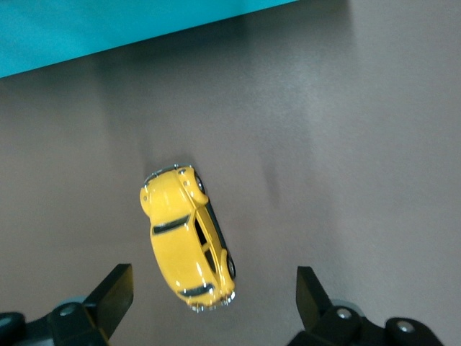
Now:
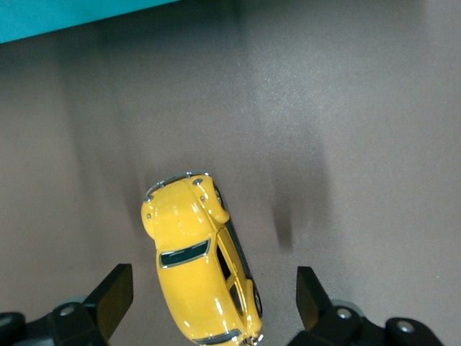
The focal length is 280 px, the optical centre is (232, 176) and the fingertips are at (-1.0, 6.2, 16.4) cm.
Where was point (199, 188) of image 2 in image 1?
[183, 176]
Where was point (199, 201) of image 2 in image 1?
[183, 186]
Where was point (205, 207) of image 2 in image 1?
[187, 191]
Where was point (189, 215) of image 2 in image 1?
[175, 196]
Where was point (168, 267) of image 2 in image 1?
[158, 235]
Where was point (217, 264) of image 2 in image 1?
[194, 233]
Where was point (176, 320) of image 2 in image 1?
[163, 274]
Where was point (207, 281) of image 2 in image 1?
[186, 244]
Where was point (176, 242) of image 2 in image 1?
[165, 217]
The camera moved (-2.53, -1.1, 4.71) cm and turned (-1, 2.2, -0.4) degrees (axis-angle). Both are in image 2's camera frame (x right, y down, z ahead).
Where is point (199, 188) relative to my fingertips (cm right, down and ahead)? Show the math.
Same point in image 1: (183, 176)
Lens distortion: small
With the camera's turn undone = (183, 176) rotated by (1, -2.2, 0.4) degrees = (172, 171)
Shift in x = 172 - 199 = -27 px
Pixels from centre = 172 - 232 = -60 px
Depth = (focal length × move right - pixels from centre × move ahead) / shift = (280 × (-2.53) - (-60) × 4.71) / (-27) = (-708.4 - (-282.6)) / (-27) = -425.8 / (-27) = 15.8 cm
Right of the camera = (x - centre x) × depth / focal length = (199 - 232) × 15.8 / 280 = -1.9 cm
Down from the camera = (y - centre y) × depth / focal length = (188 - 176) × 15.8 / 280 = 0.7 cm
Offset = (right, down, depth) - fingertips = (-1.9, 0.7, 15.8) - (-1.0, 6.2, 16.4) = (-0.9, -5.5, -0.6) cm
Would closing now pinch that exact spot? no
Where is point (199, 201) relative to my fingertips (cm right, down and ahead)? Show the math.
Same point in image 1: (183, 186)
Lens distortion: small
With the camera's turn undone = (183, 186) rotated by (1, -2.2, 0.4) degrees = (172, 181)
Shift in x = 172 - 199 = -27 px
Pixels from centre = 172 - 232 = -60 px
Depth = (focal length × move right - pixels from centre × move ahead) / shift = (280 × (-2.53) - (-60) × 4.71) / (-27) = (-708.4 - (-282.6)) / (-27) = -425.8 / (-27) = 15.8 cm
Right of the camera = (x - centre x) × depth / focal length = (199 - 232) × 15.8 / 280 = -1.9 cm
Down from the camera = (y - centre y) × depth / focal length = (201 - 176) × 15.8 / 280 = 1.4 cm
Offset = (right, down, depth) - fingertips = (-1.9, 1.4, 15.8) - (-1.0, 6.2, 16.4) = (-0.9, -4.8, -0.6) cm
Would closing now pinch that exact spot? no
